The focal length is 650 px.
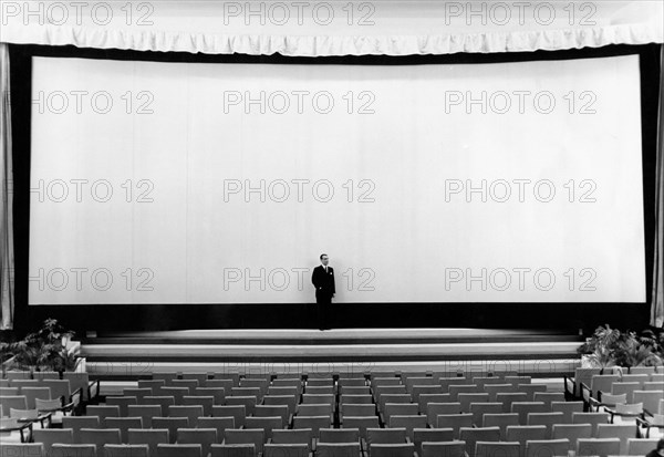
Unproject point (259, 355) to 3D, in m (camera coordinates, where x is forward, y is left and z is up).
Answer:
(11.92, 1.33, -2.34)

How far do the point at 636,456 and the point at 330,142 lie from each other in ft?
29.8

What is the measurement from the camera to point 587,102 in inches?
521

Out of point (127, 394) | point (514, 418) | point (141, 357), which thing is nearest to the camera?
point (514, 418)

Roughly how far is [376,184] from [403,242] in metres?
1.36

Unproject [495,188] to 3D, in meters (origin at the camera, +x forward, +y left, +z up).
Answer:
(13.52, -3.41, 0.83)

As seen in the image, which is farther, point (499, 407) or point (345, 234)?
point (345, 234)

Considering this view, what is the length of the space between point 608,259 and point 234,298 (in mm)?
7669

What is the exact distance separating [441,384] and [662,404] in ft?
9.13

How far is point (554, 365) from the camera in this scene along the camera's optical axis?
11.6 metres

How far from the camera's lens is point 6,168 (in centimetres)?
1273

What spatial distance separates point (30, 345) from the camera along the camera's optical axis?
11.0 metres

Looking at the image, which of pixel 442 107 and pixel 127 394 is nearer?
pixel 127 394

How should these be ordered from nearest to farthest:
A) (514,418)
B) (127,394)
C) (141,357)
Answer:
1. (514,418)
2. (127,394)
3. (141,357)

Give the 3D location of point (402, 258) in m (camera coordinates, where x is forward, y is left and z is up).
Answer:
(13.61, -1.48, -0.63)

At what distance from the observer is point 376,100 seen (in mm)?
13734

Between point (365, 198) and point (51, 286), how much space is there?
21.7 ft

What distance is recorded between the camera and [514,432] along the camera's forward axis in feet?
21.1

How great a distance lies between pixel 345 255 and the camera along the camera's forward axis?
13.6 meters

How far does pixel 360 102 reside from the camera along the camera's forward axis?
13.7 metres

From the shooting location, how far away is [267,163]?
1362cm

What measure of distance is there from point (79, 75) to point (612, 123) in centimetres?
1088
